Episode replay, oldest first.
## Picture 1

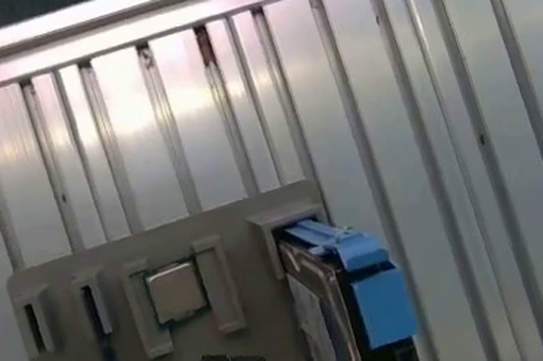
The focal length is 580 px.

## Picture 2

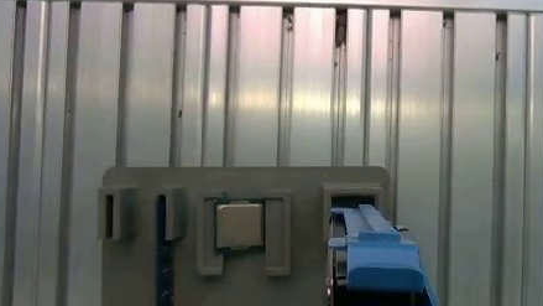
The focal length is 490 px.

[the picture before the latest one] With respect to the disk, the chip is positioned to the left in the frame.
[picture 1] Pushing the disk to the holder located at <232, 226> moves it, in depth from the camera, farther
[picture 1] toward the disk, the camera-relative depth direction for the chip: closer
